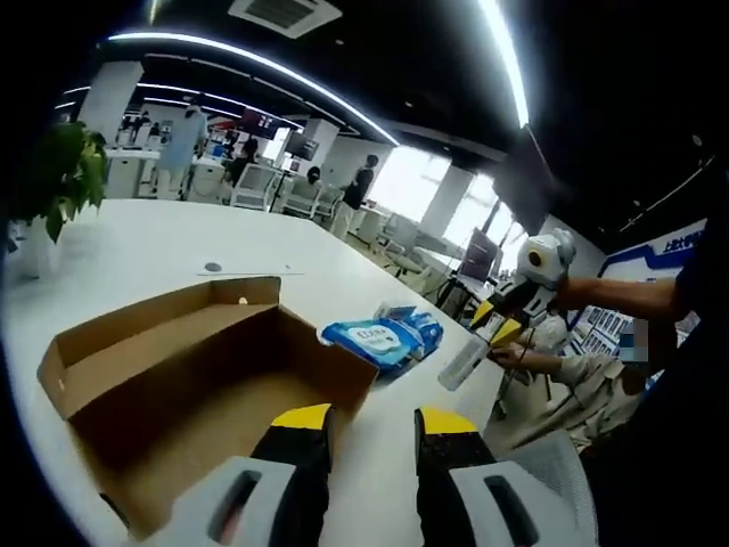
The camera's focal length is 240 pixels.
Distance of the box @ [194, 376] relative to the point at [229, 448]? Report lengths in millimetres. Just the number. 83
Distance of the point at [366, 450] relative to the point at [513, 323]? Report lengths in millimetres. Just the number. 246
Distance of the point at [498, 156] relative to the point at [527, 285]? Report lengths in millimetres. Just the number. 4179
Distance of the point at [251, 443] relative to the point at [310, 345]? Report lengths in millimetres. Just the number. 140
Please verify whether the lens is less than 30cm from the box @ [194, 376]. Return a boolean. true
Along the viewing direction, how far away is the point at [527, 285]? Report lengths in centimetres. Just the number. 30.9
